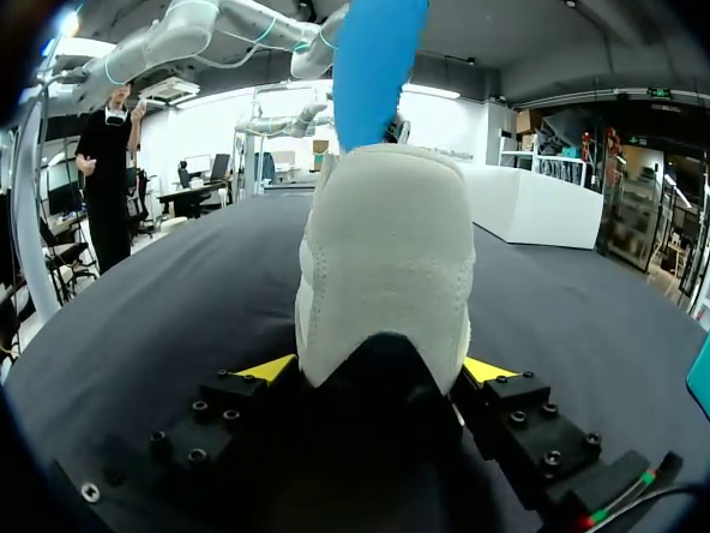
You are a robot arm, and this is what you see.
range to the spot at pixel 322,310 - 2.9 in
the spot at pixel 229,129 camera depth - 165.2 in
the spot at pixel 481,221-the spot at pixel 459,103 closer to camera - the spot at pixel 481,221
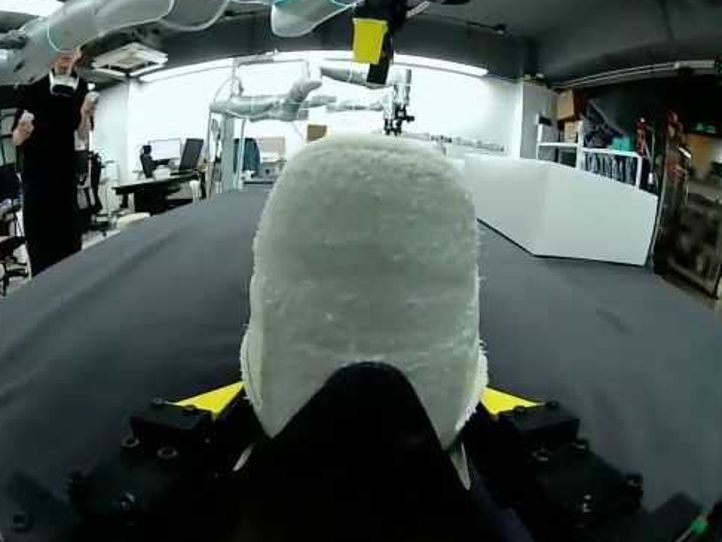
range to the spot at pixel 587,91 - 124.6 in
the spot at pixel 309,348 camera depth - 2.6 in
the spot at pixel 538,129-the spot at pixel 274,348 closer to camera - the spot at pixel 274,348
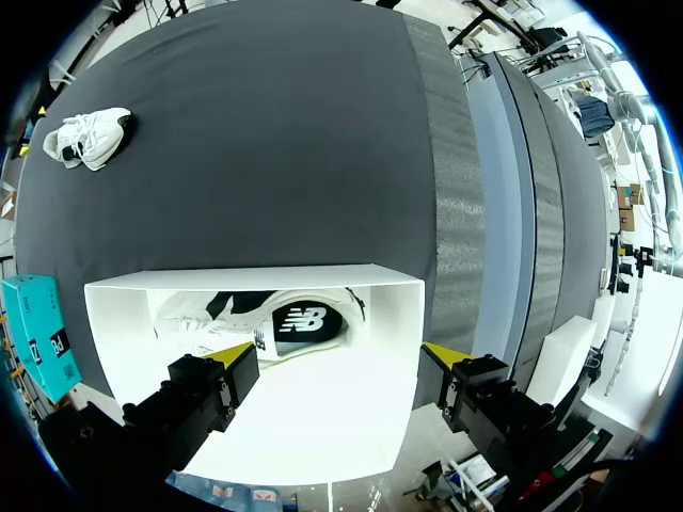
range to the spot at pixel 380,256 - 13.1 in
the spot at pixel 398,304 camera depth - 9.5 in
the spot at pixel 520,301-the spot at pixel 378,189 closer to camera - the spot at pixel 378,189
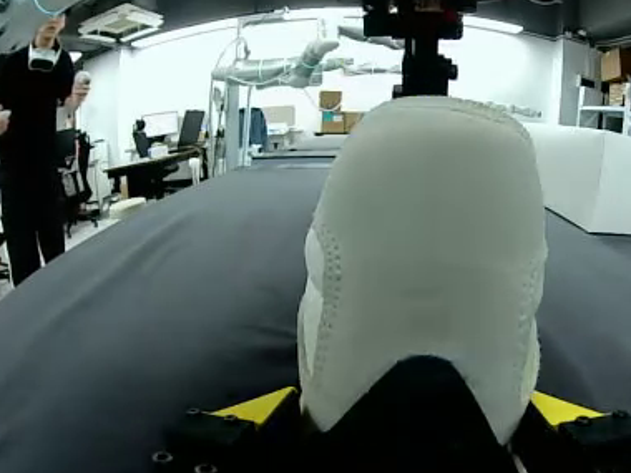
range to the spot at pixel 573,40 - 133.0 in
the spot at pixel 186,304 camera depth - 9.1 in
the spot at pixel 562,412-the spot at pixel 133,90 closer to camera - the spot at pixel 562,412
